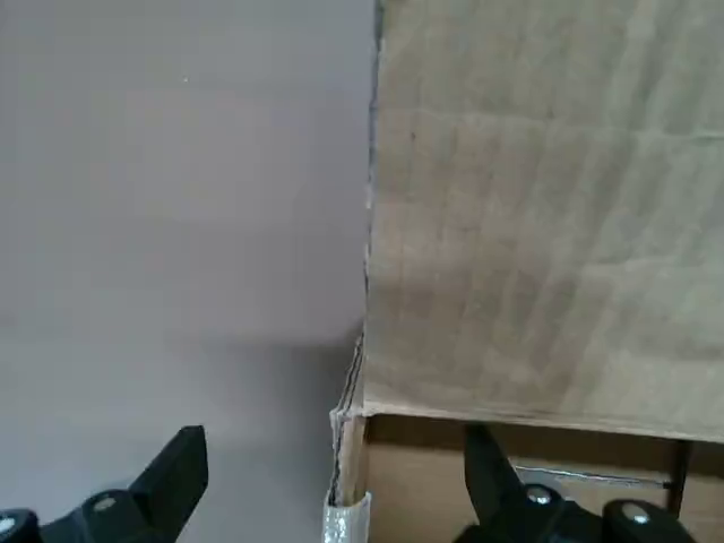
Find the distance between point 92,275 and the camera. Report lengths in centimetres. 34.1cm
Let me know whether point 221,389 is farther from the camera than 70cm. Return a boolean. false
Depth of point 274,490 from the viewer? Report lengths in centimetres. 34.4cm
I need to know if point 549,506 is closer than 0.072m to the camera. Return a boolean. false
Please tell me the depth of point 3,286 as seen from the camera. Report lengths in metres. 0.347m
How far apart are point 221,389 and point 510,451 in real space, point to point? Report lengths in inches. 8.9in
